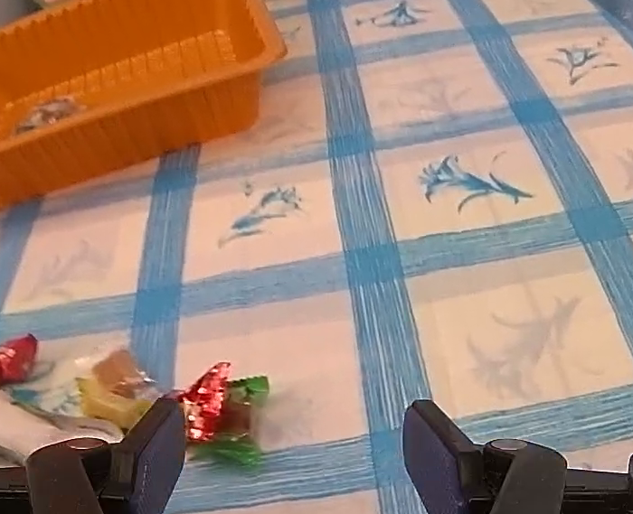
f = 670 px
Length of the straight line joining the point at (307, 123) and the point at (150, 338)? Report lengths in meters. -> 0.191m.
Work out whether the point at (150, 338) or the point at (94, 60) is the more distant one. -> The point at (94, 60).
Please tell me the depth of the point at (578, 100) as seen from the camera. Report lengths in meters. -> 0.414m.
